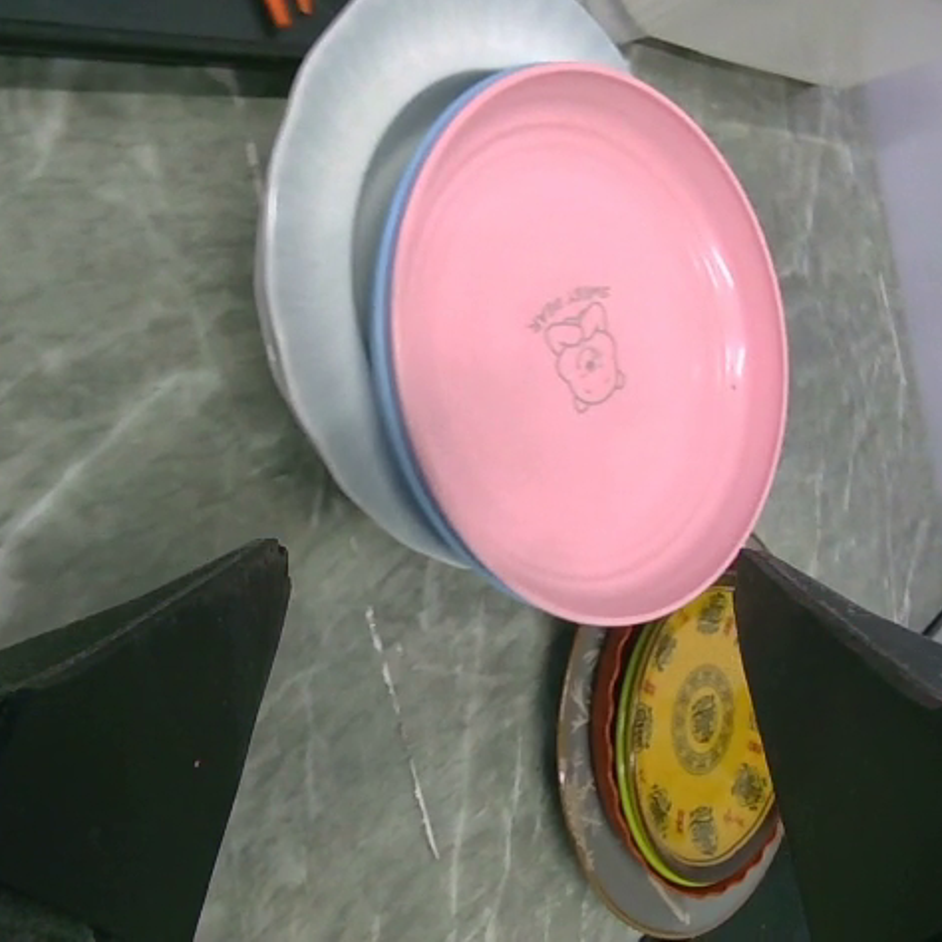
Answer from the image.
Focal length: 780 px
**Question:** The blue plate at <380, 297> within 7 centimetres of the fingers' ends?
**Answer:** no

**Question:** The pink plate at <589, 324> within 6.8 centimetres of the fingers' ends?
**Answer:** no

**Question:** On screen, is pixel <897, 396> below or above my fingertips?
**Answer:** above

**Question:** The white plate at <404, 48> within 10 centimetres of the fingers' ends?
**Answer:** no

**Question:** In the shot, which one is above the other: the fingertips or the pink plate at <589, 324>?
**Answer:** the pink plate at <589, 324>

